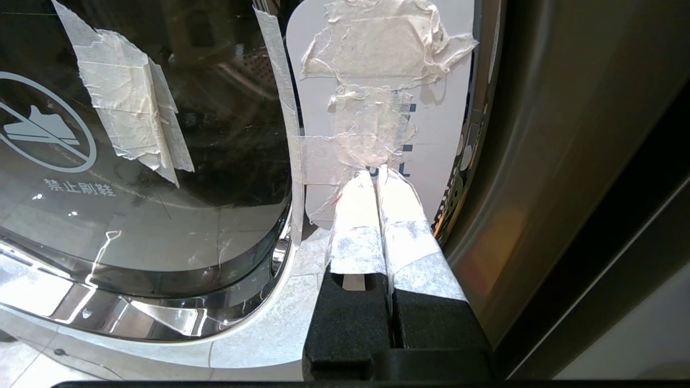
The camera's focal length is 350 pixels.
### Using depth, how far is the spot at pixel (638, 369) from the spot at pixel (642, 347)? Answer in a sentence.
A straight line from the spot at pixel (638, 369) to the spot at pixel (642, 347) would be 1.9 centimetres long.

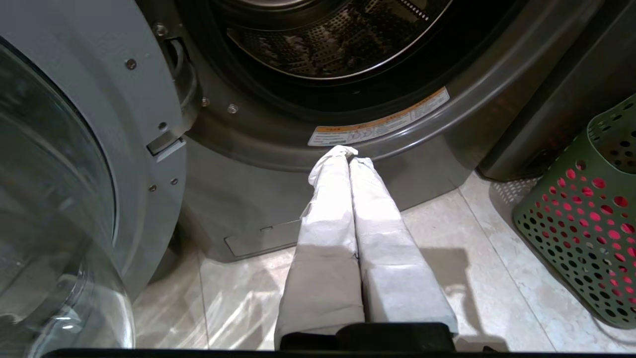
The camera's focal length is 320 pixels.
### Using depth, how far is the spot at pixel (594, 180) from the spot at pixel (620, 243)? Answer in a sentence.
A straight line from the spot at pixel (594, 180) to the spot at pixel (620, 243) would be 12.1 centimetres long.

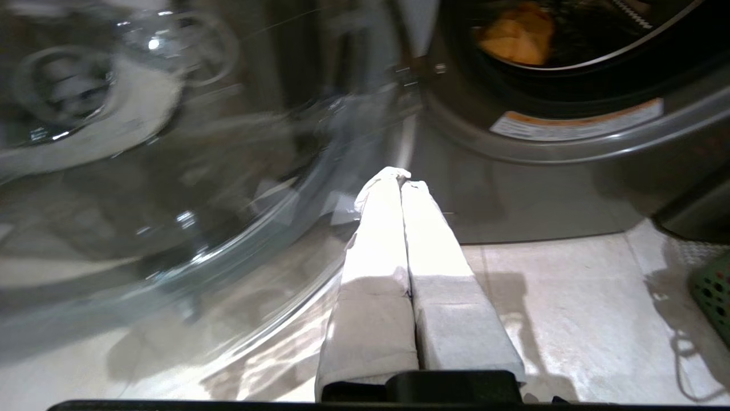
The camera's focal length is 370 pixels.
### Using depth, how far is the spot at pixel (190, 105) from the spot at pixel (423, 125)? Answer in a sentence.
A straight line from the spot at pixel (190, 105) to the spot at pixel (423, 125) would be 30.4 centimetres long.

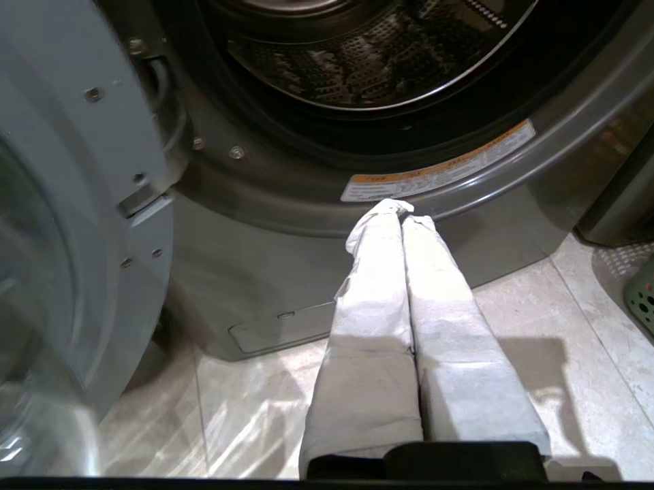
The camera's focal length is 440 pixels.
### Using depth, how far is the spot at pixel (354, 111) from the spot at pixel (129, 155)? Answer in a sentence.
A straight line from the spot at pixel (354, 111) to the spot at pixel (129, 155) would be 30.6 centimetres long.

